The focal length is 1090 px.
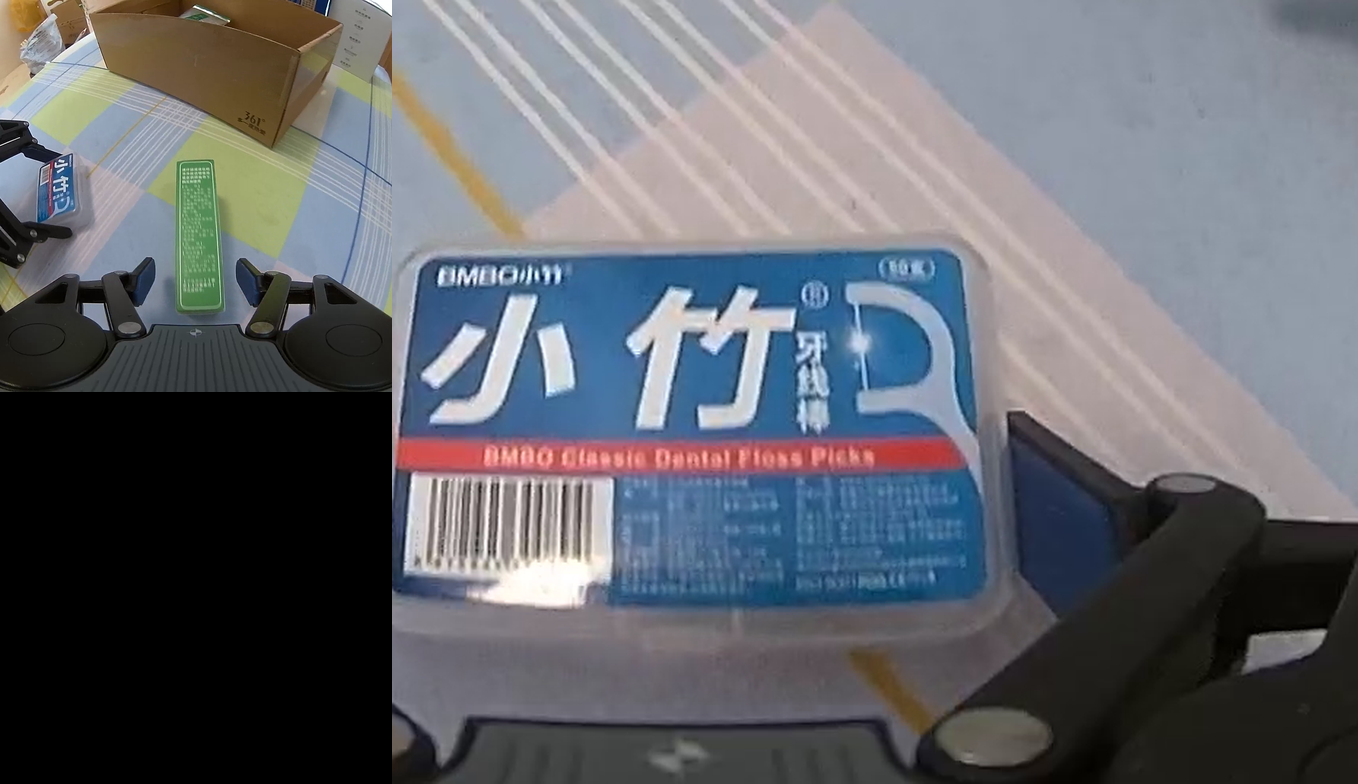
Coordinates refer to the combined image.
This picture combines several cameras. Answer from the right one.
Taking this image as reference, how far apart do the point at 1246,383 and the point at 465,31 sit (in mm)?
154

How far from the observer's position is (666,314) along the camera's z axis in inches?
5.26

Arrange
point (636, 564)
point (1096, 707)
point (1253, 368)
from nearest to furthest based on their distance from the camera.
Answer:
point (1096, 707), point (636, 564), point (1253, 368)

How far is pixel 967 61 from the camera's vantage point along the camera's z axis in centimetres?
19.2

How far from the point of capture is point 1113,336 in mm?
177

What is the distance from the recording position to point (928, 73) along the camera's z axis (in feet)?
0.62

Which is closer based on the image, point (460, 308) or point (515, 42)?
point (460, 308)

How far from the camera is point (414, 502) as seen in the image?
0.398 feet

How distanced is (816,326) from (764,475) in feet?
0.07

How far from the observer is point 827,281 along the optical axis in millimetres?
138

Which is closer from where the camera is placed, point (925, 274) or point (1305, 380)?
point (925, 274)

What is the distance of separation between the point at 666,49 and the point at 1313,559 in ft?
0.47

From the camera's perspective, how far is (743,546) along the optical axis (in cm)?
12.5

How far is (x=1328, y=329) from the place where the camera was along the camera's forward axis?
18.1cm

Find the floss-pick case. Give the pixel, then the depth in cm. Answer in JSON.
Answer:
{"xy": [691, 437], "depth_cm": 12.8}

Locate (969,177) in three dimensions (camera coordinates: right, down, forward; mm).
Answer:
(16, -36, 184)

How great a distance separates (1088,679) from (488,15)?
16.8cm

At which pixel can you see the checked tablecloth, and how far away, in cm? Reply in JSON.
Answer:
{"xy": [552, 49], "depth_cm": 18.4}

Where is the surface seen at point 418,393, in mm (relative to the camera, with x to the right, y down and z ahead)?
(-56, 2, 126)
